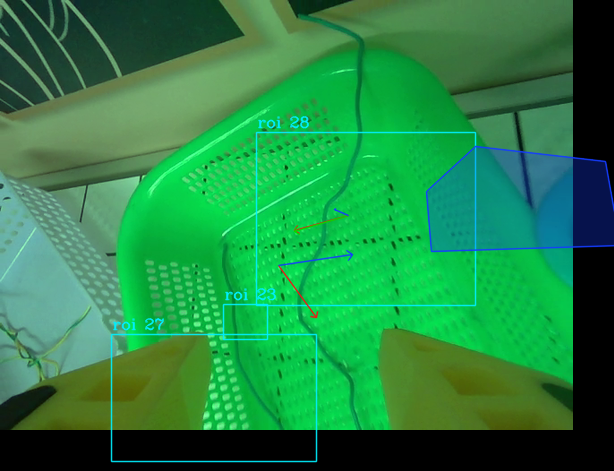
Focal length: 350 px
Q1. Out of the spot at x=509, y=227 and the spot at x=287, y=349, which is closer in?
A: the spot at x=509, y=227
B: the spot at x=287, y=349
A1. A

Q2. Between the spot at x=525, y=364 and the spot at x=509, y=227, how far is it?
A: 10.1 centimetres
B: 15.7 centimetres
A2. A

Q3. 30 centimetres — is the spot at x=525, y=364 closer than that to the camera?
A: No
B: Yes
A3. B

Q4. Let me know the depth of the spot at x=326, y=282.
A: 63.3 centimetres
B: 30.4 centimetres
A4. B

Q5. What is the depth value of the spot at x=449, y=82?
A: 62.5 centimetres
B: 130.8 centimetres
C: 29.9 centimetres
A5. C

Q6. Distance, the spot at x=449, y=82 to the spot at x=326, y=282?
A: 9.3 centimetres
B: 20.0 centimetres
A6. B

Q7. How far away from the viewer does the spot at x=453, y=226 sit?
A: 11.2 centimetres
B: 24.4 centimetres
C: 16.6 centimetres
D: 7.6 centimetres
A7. B

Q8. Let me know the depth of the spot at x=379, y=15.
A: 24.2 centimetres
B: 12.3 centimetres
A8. A

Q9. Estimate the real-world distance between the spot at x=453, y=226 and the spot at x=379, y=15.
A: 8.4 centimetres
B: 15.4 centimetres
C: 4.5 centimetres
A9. B

